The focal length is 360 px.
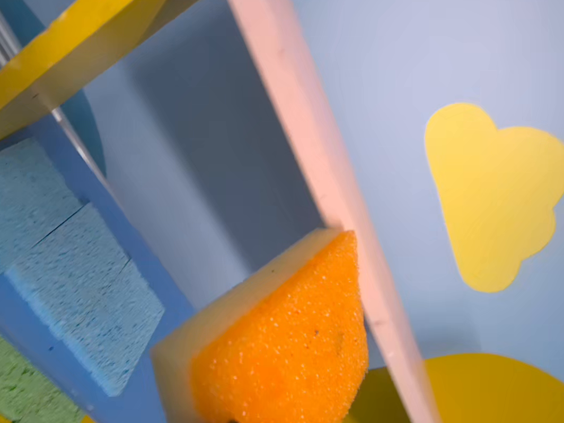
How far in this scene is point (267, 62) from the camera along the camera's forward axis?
0.15 meters

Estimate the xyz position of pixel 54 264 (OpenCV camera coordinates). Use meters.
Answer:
(-0.199, 0.044, 0.280)

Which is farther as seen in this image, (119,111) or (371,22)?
(119,111)

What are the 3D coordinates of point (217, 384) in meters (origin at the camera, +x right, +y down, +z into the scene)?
(-0.017, 0.042, 0.088)

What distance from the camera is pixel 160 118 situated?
1.590ft

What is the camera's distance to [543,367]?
1.959 feet

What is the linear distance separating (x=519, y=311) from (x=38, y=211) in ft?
2.03

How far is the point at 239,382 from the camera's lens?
0.312 feet

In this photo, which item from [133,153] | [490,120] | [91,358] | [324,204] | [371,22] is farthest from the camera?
[133,153]

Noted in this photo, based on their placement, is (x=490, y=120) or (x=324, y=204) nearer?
(x=324, y=204)

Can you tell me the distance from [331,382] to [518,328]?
1.774 feet

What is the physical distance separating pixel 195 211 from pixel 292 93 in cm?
41.2

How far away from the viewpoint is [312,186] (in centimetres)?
17.4

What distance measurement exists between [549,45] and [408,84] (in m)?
0.13

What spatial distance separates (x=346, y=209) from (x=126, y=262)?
0.28m

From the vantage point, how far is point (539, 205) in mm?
492

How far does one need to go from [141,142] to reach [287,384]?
463 millimetres

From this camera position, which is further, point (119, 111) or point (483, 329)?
point (483, 329)

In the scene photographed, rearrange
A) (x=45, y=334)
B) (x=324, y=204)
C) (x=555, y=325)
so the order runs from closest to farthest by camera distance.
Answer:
(x=324, y=204) → (x=45, y=334) → (x=555, y=325)

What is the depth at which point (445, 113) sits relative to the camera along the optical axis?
1.495 ft

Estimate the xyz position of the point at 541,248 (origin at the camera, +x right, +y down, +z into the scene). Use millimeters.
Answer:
(319, 46, 515)

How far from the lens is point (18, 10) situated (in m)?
0.43

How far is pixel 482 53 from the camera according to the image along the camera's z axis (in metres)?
0.43
